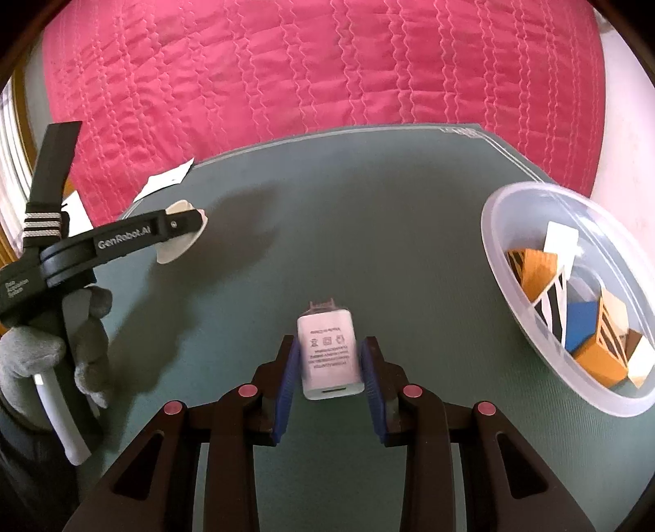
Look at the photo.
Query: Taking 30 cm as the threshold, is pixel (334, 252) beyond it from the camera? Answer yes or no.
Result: No.
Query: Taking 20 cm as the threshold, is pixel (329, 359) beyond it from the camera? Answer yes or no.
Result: No.
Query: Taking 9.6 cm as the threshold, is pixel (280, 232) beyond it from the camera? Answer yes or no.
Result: Yes.
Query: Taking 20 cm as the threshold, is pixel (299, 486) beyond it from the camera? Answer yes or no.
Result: No.
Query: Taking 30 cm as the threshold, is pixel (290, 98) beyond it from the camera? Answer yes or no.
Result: Yes.
